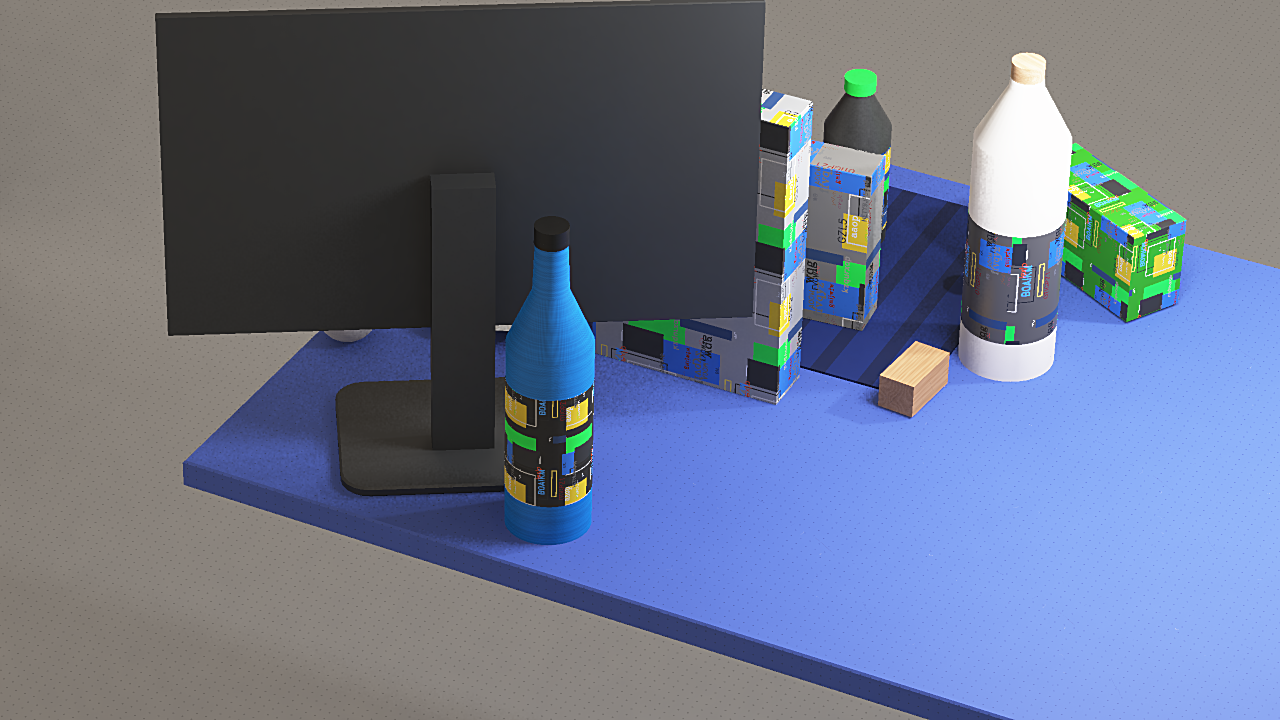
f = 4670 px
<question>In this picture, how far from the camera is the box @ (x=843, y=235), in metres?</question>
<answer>4.28</answer>
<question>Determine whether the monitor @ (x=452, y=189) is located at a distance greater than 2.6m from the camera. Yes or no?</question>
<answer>yes</answer>
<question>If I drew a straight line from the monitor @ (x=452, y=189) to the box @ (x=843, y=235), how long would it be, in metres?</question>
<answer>0.45</answer>
